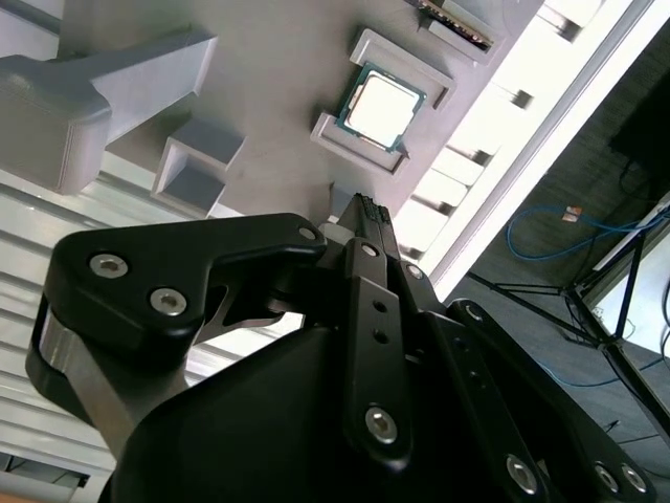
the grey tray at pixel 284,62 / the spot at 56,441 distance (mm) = 457
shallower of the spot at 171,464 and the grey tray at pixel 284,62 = spot at 171,464
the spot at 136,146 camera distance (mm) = 254
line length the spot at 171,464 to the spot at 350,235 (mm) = 101
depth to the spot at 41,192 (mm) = 279
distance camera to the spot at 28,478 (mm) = 810
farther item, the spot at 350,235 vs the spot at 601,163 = spot at 601,163
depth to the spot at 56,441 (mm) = 434
